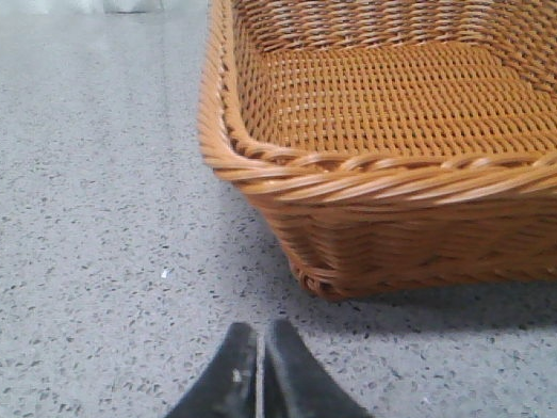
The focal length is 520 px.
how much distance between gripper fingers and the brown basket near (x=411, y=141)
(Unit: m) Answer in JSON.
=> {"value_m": 0.209}
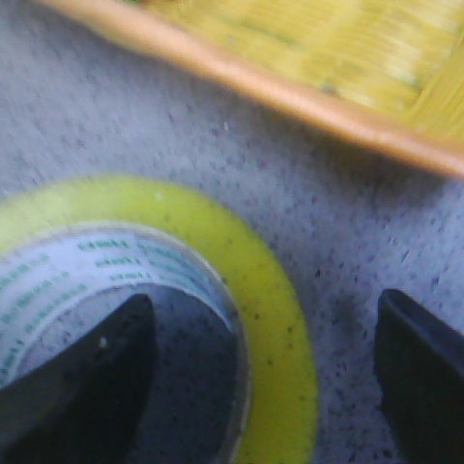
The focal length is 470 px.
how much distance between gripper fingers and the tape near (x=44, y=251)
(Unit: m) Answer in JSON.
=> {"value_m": 0.067}
